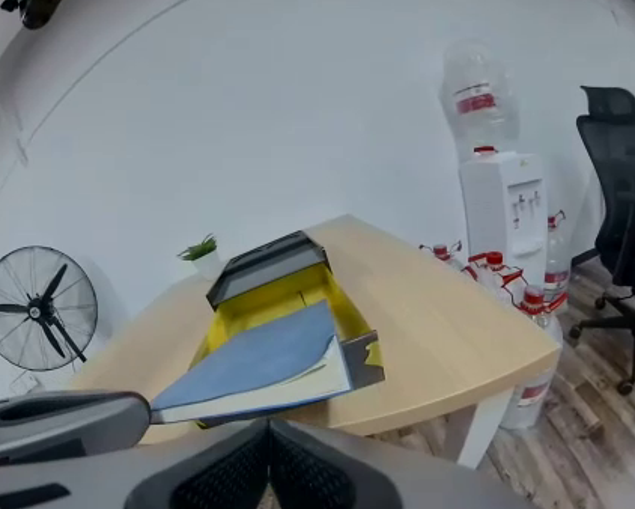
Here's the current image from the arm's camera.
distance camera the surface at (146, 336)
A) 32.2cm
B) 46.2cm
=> B)
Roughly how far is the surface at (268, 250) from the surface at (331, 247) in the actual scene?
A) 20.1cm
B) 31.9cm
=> A)
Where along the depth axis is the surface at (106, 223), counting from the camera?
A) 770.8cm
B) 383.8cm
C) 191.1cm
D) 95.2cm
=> D)
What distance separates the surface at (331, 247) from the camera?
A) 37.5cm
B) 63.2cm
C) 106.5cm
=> B)
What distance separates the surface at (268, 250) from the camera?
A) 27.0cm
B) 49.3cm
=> B)
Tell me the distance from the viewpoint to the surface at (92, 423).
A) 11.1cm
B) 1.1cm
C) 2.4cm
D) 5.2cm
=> D)
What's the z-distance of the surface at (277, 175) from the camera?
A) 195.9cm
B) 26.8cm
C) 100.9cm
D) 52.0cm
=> C)
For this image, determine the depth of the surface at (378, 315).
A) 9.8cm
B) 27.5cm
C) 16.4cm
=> B)
